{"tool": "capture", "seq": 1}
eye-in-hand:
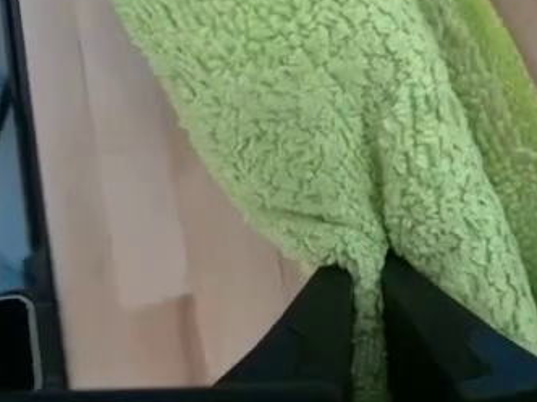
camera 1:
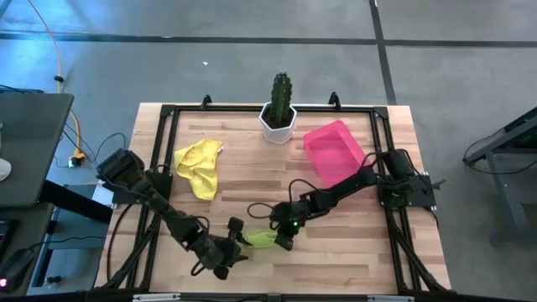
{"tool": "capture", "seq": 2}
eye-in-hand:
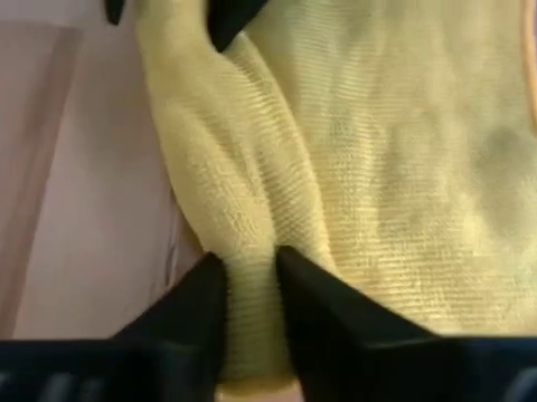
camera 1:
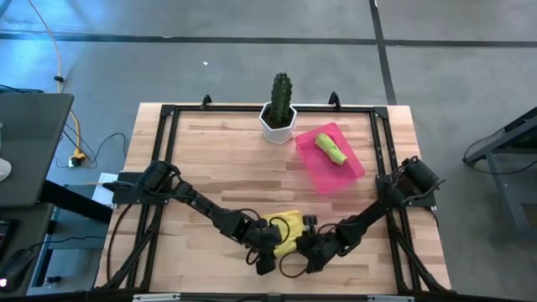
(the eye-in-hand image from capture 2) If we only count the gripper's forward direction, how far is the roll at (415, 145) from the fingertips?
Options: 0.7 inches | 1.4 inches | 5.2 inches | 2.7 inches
1.4 inches
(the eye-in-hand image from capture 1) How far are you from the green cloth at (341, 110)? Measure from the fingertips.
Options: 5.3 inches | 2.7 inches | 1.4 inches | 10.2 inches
1.4 inches
